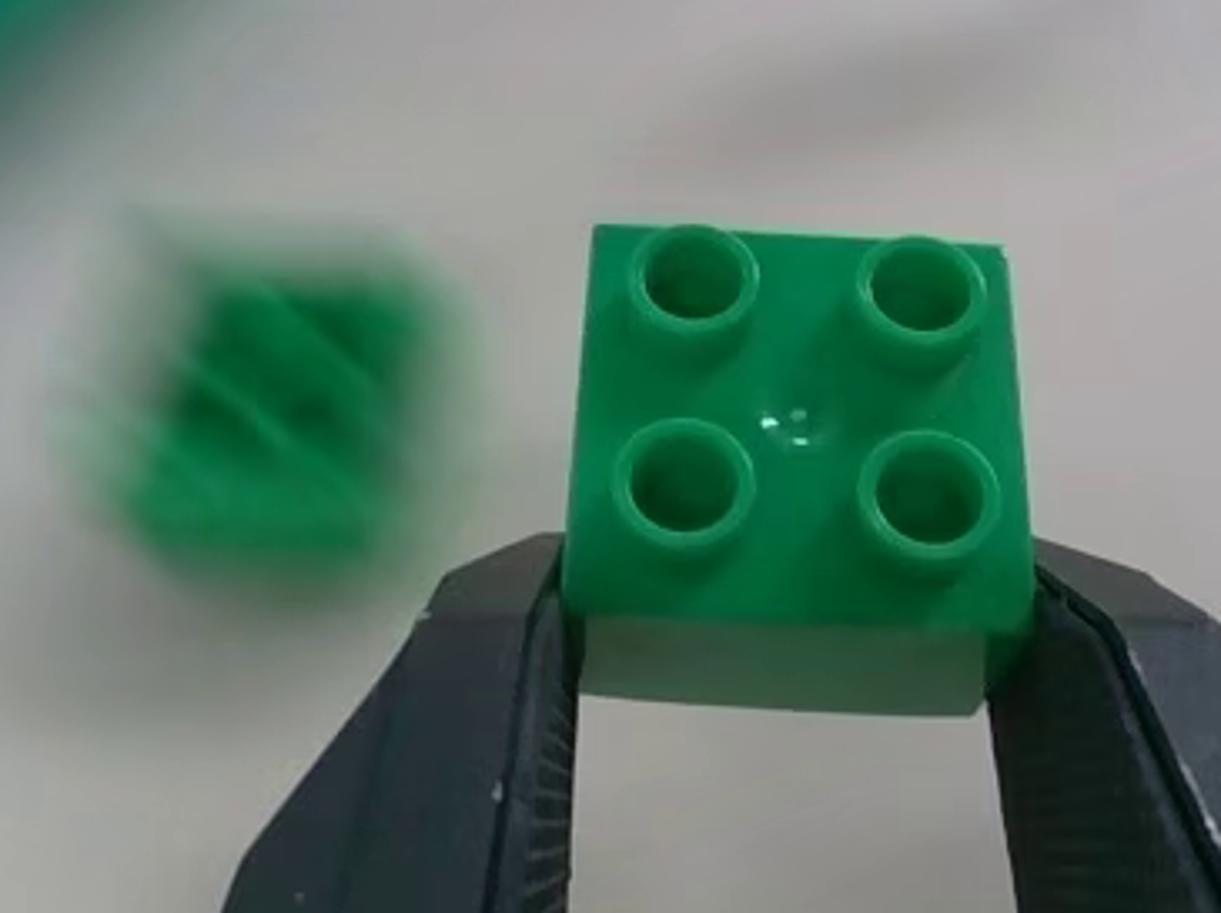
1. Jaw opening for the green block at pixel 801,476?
roughly 3.1 cm
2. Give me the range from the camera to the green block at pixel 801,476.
roughly 9.1 cm
